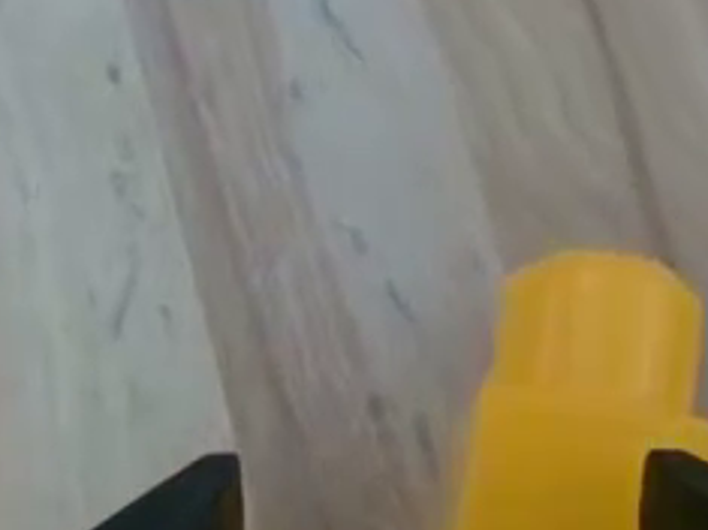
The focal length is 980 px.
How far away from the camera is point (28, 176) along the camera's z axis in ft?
0.512

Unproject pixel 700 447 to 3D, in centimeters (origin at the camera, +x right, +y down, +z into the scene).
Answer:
(4.2, 2.2, 11.8)

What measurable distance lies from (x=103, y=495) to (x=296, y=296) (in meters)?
0.042

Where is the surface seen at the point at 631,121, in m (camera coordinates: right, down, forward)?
(0.044, -0.023, 0.156)

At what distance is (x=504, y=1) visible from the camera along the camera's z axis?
0.529ft

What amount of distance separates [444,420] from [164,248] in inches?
2.01

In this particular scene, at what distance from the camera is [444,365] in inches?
5.85

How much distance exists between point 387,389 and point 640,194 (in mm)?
50

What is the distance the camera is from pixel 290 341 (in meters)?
0.150

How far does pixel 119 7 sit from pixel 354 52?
0.130ft

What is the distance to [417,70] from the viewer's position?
15.9 cm

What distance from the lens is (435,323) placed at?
150 millimetres

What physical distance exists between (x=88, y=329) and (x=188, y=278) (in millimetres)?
17

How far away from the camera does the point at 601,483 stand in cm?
11.6

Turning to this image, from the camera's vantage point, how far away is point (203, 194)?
15.5 cm

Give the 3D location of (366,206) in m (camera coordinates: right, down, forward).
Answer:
(0.002, -0.009, 0.154)

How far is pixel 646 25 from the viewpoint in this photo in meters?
0.160
